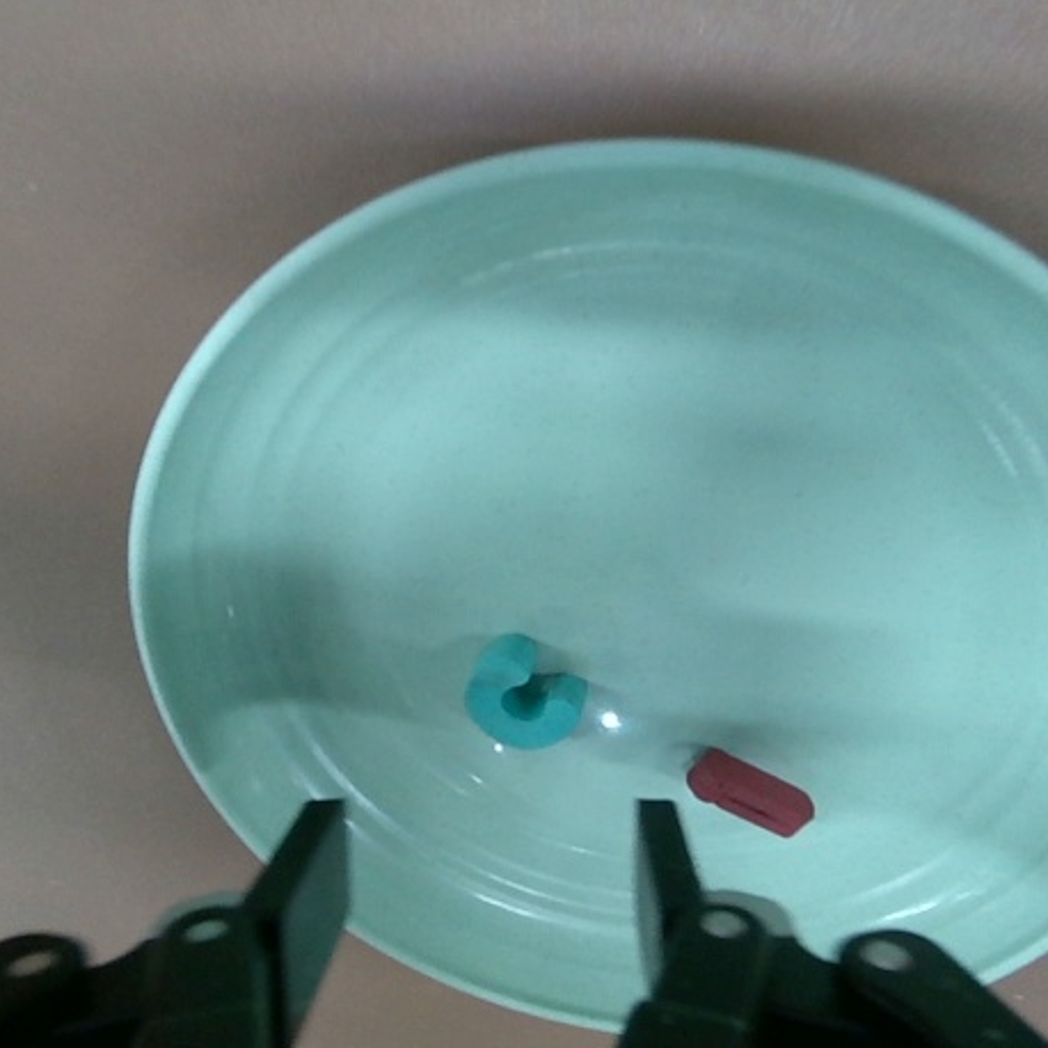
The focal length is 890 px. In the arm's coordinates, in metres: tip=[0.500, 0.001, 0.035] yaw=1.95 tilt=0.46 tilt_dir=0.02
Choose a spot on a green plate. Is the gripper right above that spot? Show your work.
Green plate: at (721, 408)
Spot straight below the gripper: (520, 727)
Error right in the image: about 0.038 m
Error up in the image: about 0.071 m
Image right, in the arm's axes = (cos(yaw), sin(yaw)) = (cos(1.95), sin(1.95)) = (-0.370, 0.929)
Image up, in the arm's axes = (-sin(yaw), cos(yaw)) = (-0.929, -0.370)
Move = error right * image right + error up * image up = 0.038 * (-0.370, 0.929) + 0.071 * (-0.929, -0.370) = (-0.080, 0.009) m
Target = tip + move = (0.500, 0.001) + (-0.080, 0.009) = (0.420, 0.010) m
Length of the move = sqrt((-0.080)^2 + 0.009^2) = 0.081 m
Lined up (within 0.02 m)? 0.081 >= 0.02, so no
